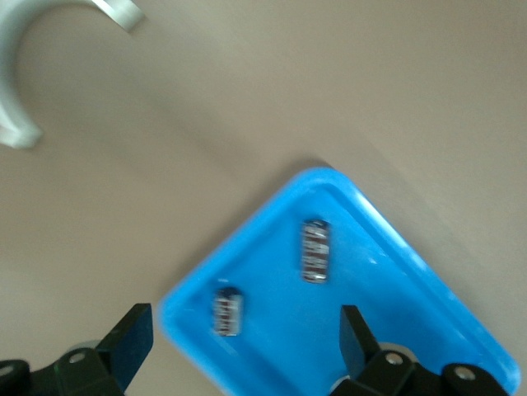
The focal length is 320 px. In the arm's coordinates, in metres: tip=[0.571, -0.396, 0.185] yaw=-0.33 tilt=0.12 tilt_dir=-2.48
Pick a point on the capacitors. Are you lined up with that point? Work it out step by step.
Capacitors: pixel (229, 310)
Where the gripper would land: (267, 227)
Gap right in the image ≈ -0.041 m
Gap up in the image ≈ -0.086 m
Image right, in the arm's axes = (cos(yaw), sin(yaw)) = (cos(-0.33), sin(-0.33)) = (0.946, -0.324)
Image up, in the arm's axes = (-sin(yaw), cos(yaw)) = (0.324, 0.946)
Move = gap right × image right + gap up × image up = -0.041 × (0.946, -0.324) + (-0.086) × (0.324, 0.946) = (-0.067, -0.068) m
Target = tip + move = (0.571, -0.396) + (-0.067, -0.068) = (0.504, -0.464) m
Distance to move = √((-0.067)² + (-0.068)²) = 0.095 m
Lined up (within 0.02 m)? 0.095 ≥ 0.02, so no
